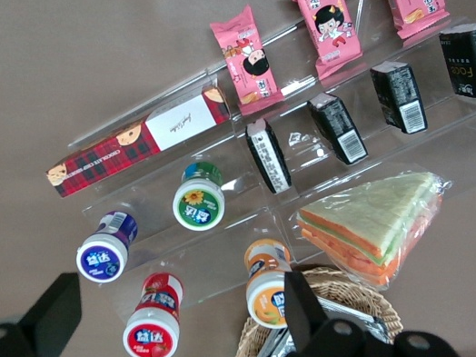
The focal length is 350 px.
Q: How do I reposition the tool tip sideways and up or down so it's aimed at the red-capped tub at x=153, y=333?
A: To point right at the red-capped tub at x=153, y=333, I need to shift 0.044 m to the left and 0.146 m down.
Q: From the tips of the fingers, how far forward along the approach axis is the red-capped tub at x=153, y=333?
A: In the pointing direction, the distance still to close between the jaws and the red-capped tub at x=153, y=333 is 0.170 m.
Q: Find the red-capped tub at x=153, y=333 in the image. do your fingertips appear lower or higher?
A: The fingertips are higher in the image.
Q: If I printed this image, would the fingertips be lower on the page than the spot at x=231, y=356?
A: No.
